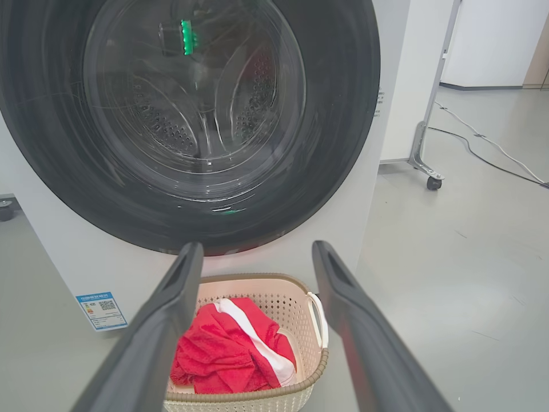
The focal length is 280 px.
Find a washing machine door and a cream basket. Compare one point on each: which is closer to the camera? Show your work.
Washing machine door: at (183, 120), depth ≈ 44.8 cm
Cream basket: at (286, 297), depth ≈ 54.7 cm
Compare the depths: 44.8 < 54.7
Answer: washing machine door
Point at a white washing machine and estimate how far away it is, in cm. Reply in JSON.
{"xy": [74, 257], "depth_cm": 48.2}
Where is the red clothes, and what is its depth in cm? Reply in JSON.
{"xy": [223, 355], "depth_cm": 43.2}
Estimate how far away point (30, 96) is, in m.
0.32
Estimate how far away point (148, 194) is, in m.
0.43
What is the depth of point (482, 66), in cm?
258.4
